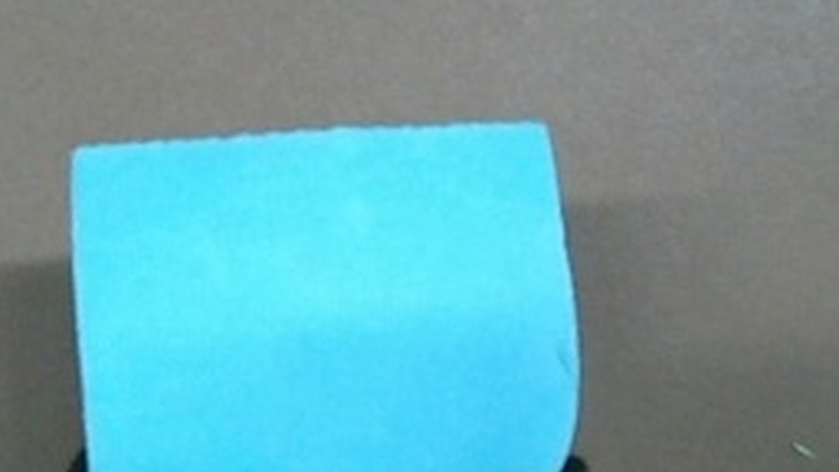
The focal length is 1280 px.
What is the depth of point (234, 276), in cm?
13.8
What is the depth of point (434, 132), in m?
0.149
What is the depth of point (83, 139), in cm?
20.7
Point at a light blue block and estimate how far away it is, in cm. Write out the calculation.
Position in the image: (329, 368)
Opposite edges: (88, 431), (575, 399)
Size in the image = √((575 − 88)² + (431 − 399)²) = 488 px
True size ≈ 5.3 cm
Distance = focal length × true size / size in the image = 1280 × 5.3 / 488 = 13.9 cm
